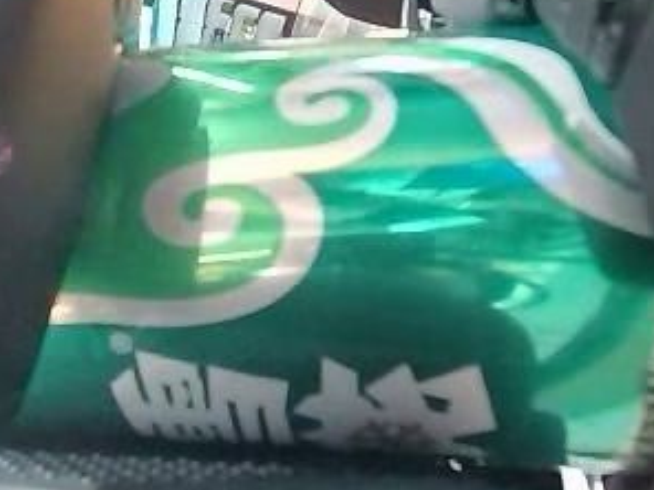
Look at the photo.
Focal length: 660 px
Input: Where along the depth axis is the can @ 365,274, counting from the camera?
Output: approximately 0.069 metres
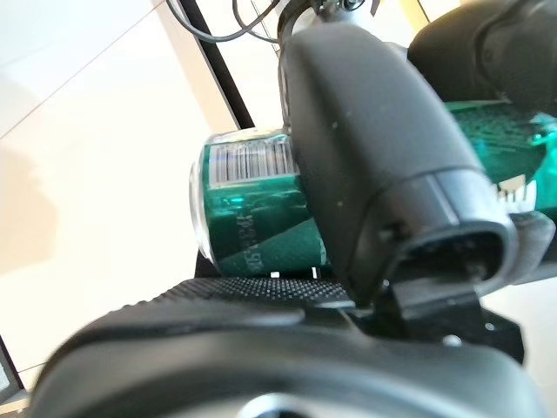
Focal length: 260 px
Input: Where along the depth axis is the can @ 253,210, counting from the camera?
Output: approximately 0.078 metres
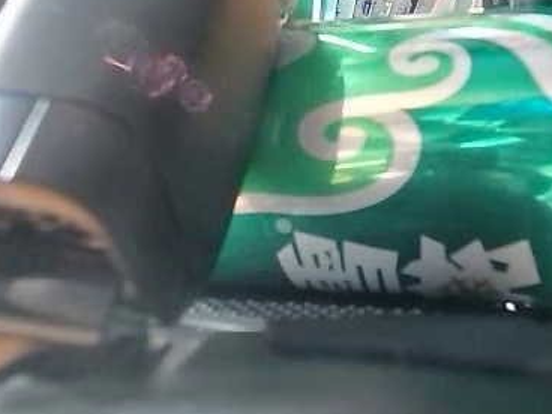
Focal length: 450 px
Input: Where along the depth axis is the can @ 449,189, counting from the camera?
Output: approximately 0.064 metres
